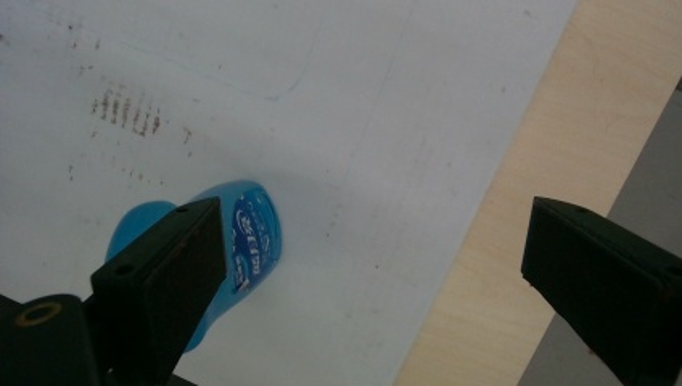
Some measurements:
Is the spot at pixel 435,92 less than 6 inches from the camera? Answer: no
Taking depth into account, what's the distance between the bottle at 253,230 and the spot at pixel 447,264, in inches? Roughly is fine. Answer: 7
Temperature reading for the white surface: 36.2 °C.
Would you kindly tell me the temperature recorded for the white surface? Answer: 36.2 °C
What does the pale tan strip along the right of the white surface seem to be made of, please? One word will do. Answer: Wood
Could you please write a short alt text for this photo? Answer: A blue bottle with a label lies partly behind a black gripper jaw.
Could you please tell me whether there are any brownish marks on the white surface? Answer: Yes, there are some.
